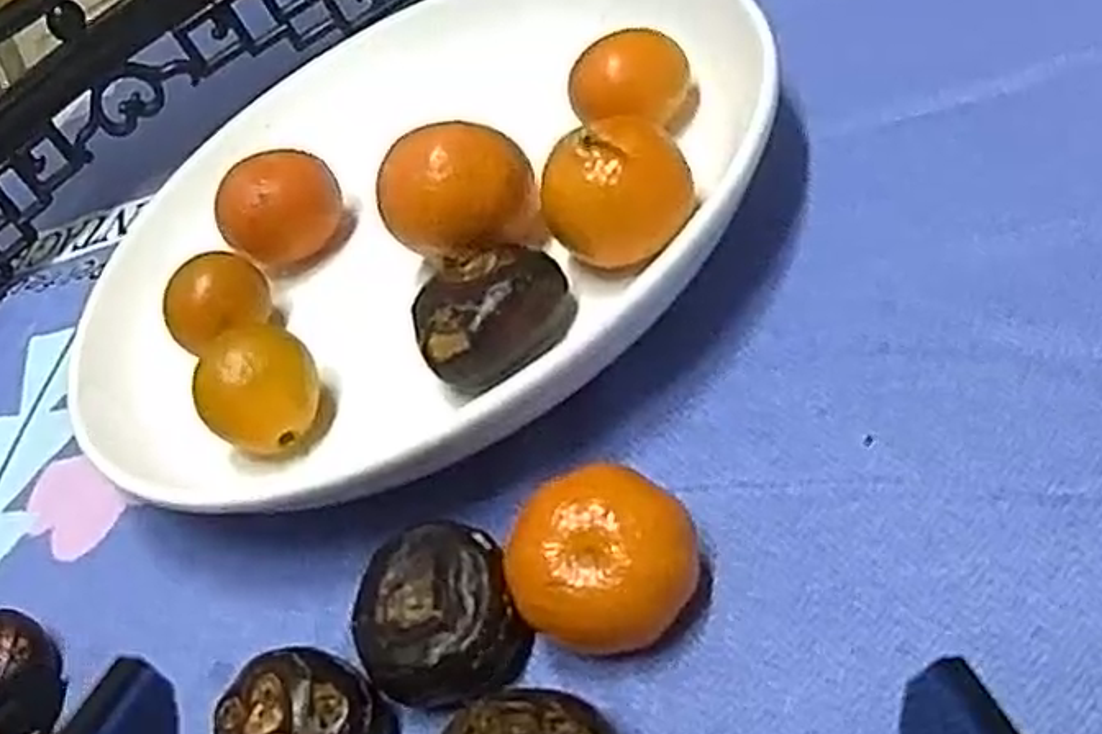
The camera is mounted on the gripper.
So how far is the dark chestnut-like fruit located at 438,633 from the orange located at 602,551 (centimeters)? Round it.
4 cm

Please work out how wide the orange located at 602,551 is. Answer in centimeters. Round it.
4 cm

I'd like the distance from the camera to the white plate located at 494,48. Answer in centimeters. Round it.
38 cm

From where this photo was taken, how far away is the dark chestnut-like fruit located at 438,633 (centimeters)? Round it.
20 cm

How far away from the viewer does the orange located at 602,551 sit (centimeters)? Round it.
19 cm

